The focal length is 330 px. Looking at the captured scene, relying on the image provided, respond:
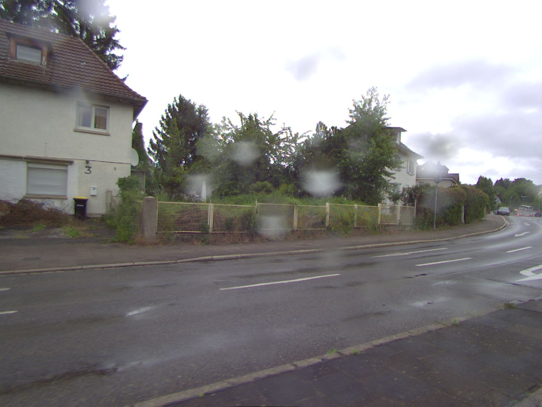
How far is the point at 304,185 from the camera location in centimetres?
2127

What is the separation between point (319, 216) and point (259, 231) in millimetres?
3399

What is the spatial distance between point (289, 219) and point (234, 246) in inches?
152

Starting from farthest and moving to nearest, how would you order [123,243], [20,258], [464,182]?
[464,182] > [123,243] > [20,258]

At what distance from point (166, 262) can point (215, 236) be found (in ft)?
12.5

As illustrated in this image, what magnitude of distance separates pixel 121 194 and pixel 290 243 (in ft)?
22.4

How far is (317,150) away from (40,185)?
596 inches

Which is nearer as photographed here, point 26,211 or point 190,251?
point 190,251

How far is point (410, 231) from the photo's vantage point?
1818cm

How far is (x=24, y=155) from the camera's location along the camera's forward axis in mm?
14343

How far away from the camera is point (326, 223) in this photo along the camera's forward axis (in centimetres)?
1557

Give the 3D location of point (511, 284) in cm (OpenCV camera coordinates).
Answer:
(367, 118, 514)

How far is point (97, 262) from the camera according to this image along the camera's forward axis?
26.5ft

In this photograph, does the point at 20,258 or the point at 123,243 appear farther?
the point at 123,243

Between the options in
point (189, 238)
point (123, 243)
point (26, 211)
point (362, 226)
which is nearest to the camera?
point (123, 243)

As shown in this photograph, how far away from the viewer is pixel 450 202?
23.4 metres

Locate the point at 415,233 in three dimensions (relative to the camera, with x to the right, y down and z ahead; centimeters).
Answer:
(750, 150, 1743)

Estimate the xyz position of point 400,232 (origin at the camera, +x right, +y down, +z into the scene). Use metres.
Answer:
(6.64, 1.43, 17.19)

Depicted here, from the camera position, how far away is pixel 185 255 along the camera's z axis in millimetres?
9386

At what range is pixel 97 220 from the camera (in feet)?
48.0

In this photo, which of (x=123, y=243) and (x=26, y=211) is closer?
(x=123, y=243)

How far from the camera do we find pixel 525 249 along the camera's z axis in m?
5.09

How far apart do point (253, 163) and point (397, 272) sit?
1054 inches
